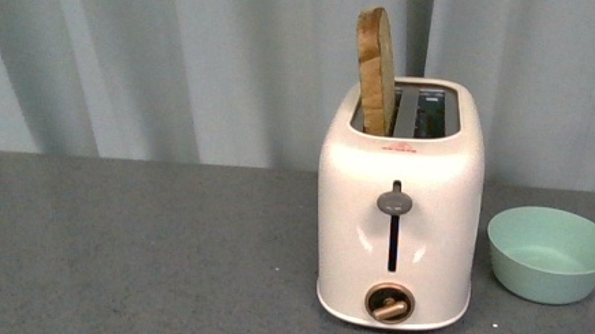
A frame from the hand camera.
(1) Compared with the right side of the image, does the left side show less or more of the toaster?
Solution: less
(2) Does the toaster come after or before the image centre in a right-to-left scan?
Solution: before
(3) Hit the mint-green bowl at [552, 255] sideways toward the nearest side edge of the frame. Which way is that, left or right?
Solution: right
